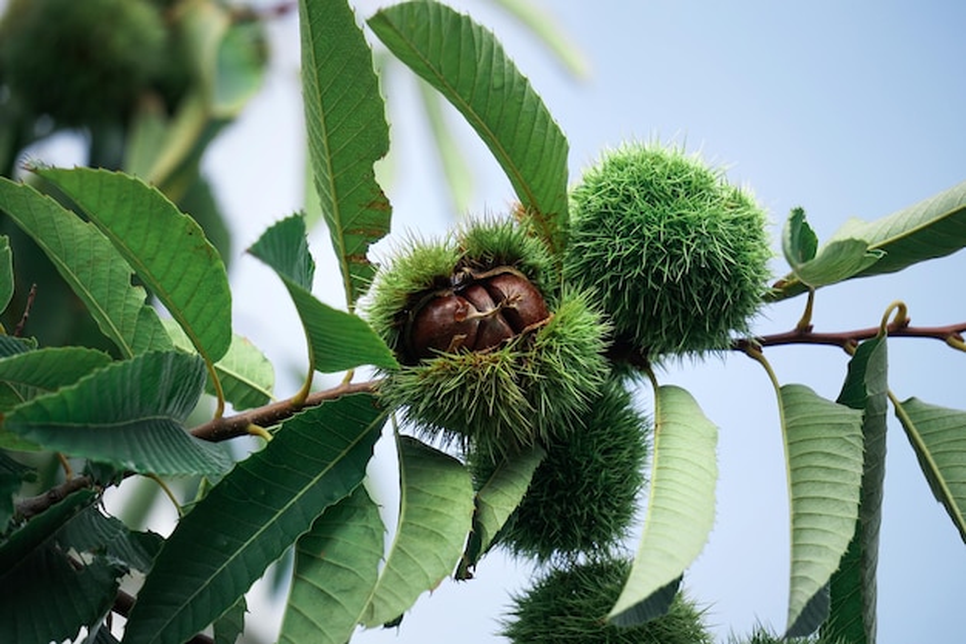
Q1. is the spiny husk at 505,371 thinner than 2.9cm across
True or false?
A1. False.

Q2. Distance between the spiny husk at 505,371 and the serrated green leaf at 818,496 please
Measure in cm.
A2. It's about 9.6cm.

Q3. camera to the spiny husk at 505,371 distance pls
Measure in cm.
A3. Roughly 47.4cm.

